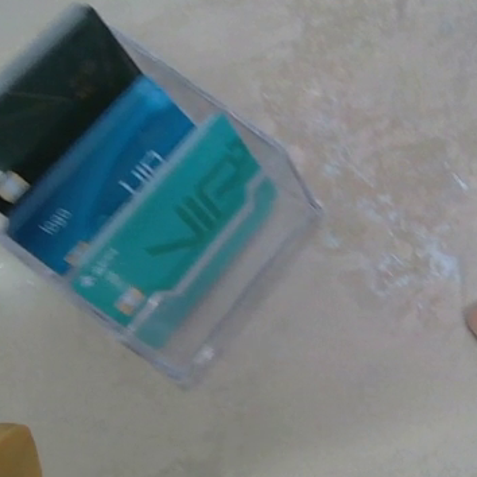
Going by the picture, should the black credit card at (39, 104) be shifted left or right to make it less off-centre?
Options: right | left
right
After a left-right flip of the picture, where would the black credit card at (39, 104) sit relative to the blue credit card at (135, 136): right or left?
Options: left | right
right
